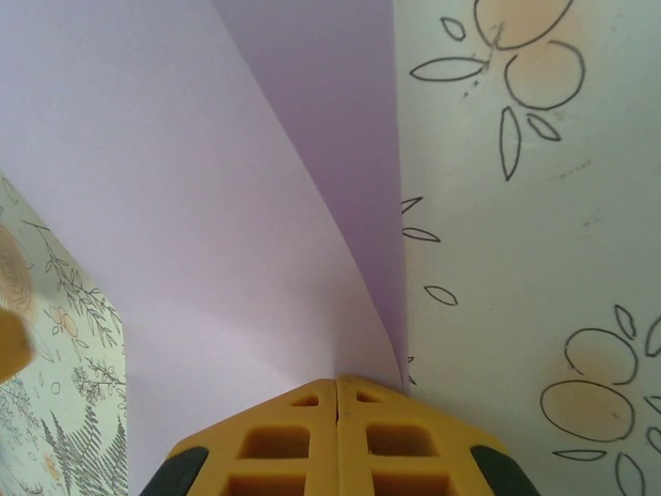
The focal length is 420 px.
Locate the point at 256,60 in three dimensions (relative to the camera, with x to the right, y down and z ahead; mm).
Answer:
(-14, -36, 80)

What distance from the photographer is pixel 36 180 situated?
0.466ft

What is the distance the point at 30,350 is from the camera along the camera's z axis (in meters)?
0.122

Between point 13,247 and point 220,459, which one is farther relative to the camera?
point 13,247

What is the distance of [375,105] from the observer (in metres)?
0.070

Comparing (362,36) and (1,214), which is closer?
(362,36)

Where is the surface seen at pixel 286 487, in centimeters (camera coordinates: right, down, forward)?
(-0.6, 3.4, 6.0)

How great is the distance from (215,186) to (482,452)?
0.074 m

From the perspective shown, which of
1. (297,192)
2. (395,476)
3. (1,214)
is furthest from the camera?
(1,214)

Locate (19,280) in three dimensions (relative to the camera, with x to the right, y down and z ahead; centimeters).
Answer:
(-13.0, 1.4, 17.6)

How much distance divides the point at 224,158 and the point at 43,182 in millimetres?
88

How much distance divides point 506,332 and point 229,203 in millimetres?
62

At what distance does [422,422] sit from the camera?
71mm

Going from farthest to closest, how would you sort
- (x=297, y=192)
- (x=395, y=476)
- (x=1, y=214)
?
1. (x=1, y=214)
2. (x=297, y=192)
3. (x=395, y=476)

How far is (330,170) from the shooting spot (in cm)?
7.8

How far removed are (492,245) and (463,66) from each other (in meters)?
0.027

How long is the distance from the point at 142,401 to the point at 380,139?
0.128 meters

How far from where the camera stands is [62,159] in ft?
0.424

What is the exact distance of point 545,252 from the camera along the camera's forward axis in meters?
0.062

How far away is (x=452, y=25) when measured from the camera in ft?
0.196

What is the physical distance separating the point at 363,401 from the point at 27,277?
0.518 ft

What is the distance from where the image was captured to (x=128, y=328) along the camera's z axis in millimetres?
137
